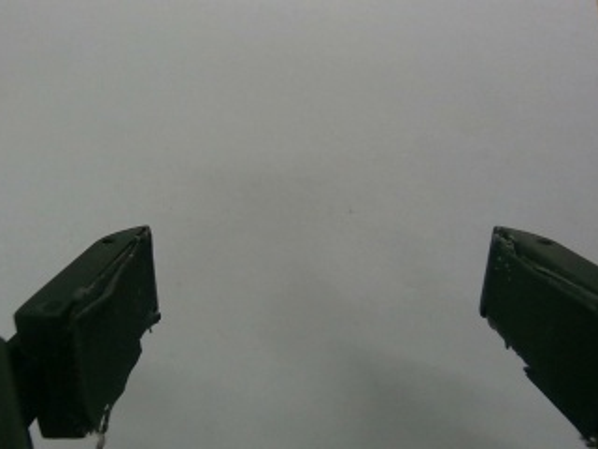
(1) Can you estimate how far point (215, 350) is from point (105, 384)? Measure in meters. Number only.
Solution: 0.07
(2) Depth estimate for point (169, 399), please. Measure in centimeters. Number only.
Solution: 13
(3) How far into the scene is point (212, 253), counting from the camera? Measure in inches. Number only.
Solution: 6
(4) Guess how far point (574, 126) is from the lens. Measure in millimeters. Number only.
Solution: 212
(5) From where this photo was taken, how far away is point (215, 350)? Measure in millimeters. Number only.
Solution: 139
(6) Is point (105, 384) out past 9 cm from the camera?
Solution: no
